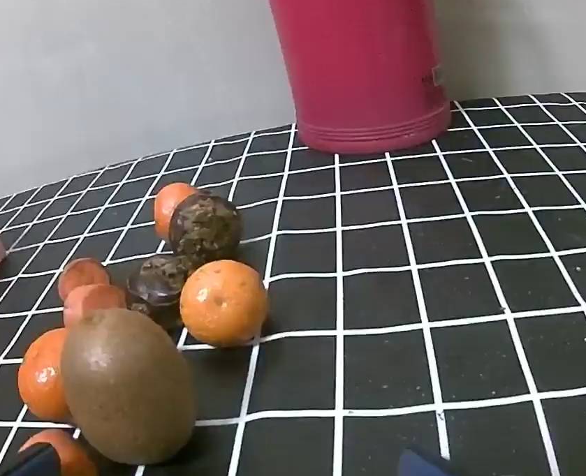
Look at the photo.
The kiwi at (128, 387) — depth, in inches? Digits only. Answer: 6.3
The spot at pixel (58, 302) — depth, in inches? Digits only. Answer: 11.6
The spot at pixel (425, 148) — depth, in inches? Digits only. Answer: 13.6
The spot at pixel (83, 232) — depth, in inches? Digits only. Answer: 14.4
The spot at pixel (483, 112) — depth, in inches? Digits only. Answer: 15.2
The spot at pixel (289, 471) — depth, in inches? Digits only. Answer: 6.4
